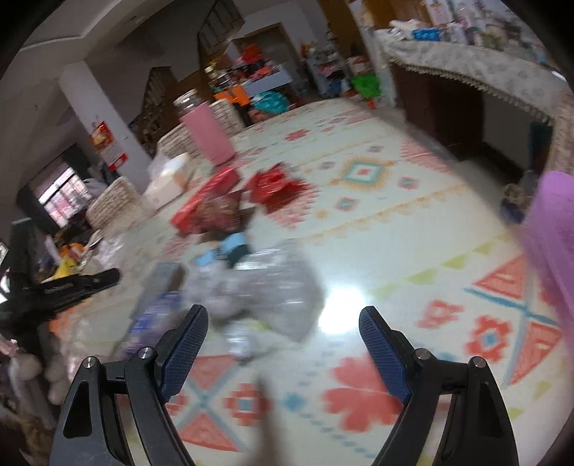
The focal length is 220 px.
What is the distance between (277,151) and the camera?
14.47 inches

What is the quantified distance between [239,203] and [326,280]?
143mm

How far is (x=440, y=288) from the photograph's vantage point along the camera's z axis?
0.121 metres

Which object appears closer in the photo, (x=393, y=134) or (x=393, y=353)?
(x=393, y=353)

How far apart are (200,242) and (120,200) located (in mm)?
800

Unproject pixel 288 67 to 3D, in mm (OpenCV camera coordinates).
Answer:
(101, -3758, 3476)

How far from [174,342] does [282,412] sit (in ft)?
0.288

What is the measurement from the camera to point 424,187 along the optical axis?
18.1 centimetres

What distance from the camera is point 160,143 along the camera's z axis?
843 millimetres

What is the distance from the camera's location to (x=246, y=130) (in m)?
0.582

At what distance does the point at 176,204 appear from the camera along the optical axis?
1.388 ft

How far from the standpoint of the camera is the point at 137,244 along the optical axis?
397mm

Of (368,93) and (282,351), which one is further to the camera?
(368,93)

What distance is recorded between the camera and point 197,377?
0.497 ft

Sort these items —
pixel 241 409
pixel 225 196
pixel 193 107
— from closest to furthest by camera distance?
pixel 241 409
pixel 225 196
pixel 193 107

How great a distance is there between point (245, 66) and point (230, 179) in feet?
10.374

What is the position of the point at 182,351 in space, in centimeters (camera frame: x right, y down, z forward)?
(-4.2, 4.4, 7.8)
